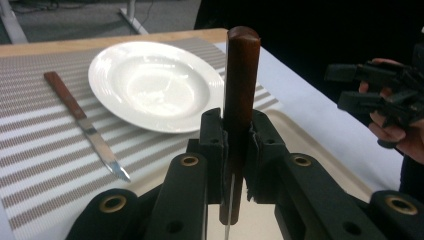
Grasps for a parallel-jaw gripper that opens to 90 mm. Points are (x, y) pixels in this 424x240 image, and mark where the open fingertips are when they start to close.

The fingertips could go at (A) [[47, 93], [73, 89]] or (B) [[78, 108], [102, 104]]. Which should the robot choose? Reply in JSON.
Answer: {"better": "A", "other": "finger_hits_object"}

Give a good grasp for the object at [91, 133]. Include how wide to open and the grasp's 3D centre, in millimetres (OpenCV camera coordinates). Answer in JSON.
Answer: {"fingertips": [[54, 101], [75, 94]], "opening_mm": 27, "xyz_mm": [-202, -31, 297]}

